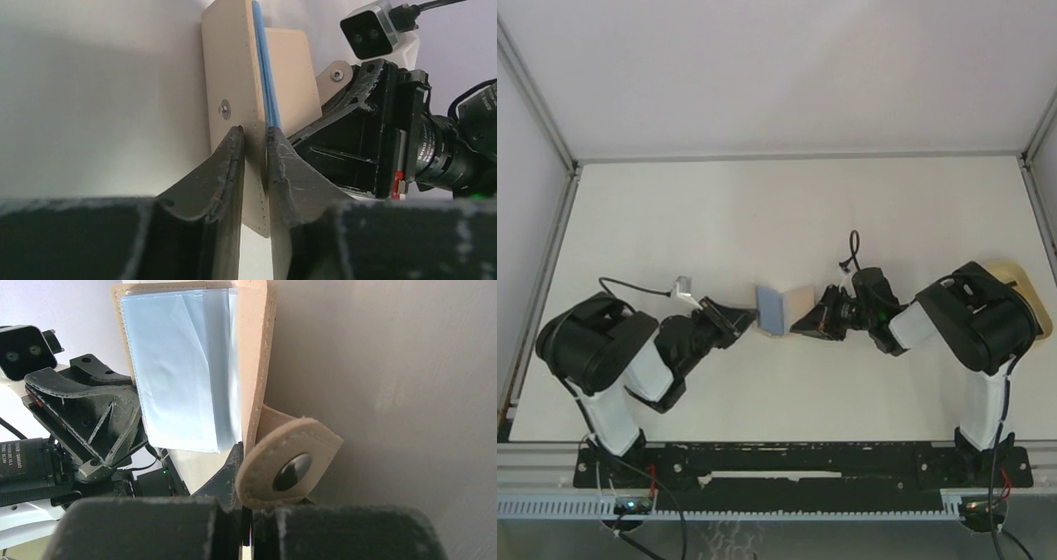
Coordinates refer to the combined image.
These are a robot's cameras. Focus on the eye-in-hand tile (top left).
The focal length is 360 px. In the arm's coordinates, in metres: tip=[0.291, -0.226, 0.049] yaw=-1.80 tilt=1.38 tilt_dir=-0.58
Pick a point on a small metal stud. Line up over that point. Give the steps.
Small metal stud: pixel (224, 109)
Spot straight below the gripper: (170, 143)
Offset right in the picture ≈ 0.006 m
Offset up in the picture ≈ 0.015 m
Picture right, in the arm's axes = (cos(yaw), sin(yaw)) = (cos(-1.80), sin(-1.80)) = (-0.227, -0.974)
Picture up, in the arm's axes = (-sin(yaw), cos(yaw)) = (0.974, -0.227)
Move = offset right × picture right + offset up × picture up = 0.006 × (-0.227, -0.974) + 0.015 × (0.974, -0.227) = (0.013, -0.009) m
Target = tip + move = (0.291, -0.226) + (0.013, -0.009) = (0.304, -0.235) m
Distance to move = √(0.013² + (-0.009)²) = 0.016 m
Lined up before moving (within 0.02 m)? 0.016 < 0.02, so yes
